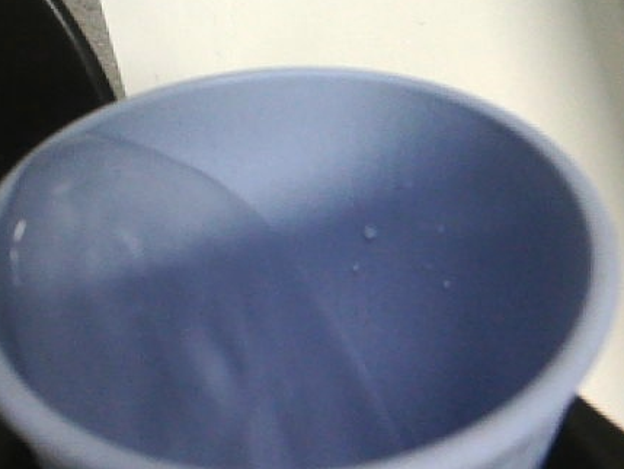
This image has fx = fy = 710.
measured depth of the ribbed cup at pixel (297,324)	14cm
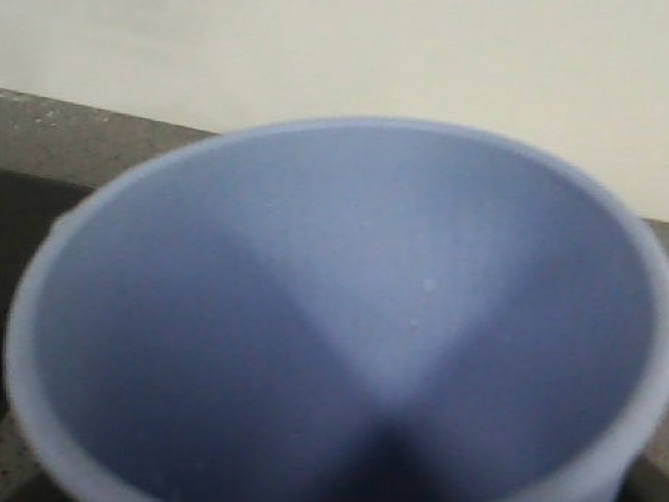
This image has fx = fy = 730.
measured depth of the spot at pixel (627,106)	46cm
